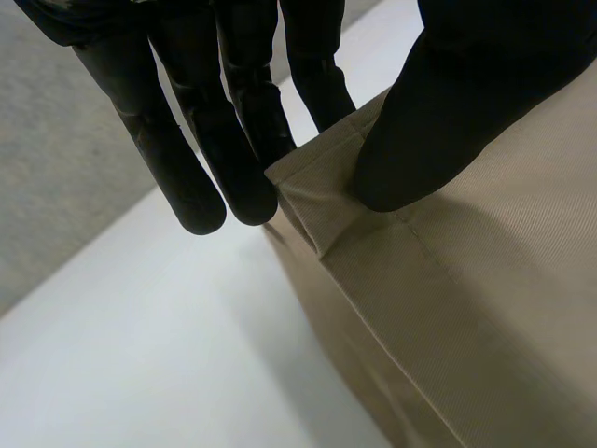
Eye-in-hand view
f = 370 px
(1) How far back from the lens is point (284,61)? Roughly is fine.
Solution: 0.66 meters
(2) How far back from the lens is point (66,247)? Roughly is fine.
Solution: 0.58 meters
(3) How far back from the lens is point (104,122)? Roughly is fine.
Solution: 0.55 meters
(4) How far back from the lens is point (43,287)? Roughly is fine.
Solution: 0.57 meters
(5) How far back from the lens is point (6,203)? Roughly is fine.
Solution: 0.53 meters
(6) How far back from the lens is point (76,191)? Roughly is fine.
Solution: 0.56 meters
